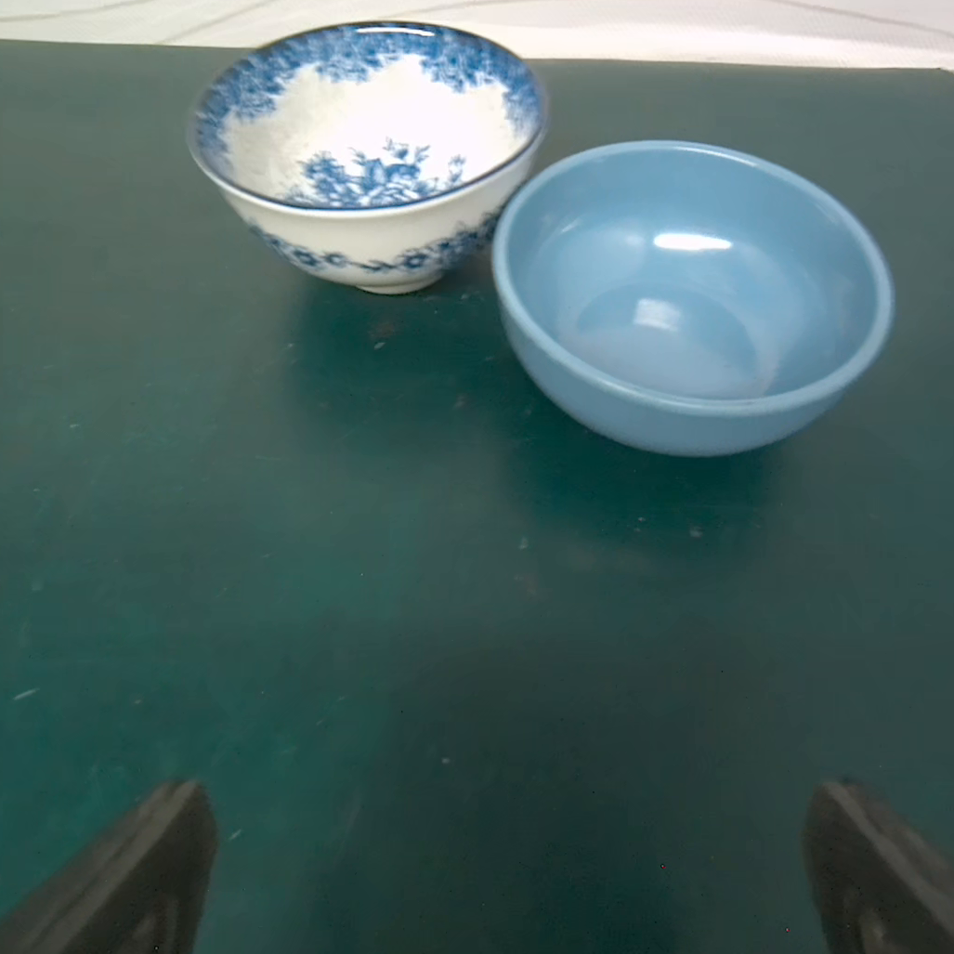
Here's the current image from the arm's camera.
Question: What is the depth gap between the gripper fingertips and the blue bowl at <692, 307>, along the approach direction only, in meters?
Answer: 0.172 meters

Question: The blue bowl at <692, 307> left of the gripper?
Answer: no

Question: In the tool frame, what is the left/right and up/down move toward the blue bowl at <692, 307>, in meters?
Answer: 0.071 meters right, then 0.032 meters up

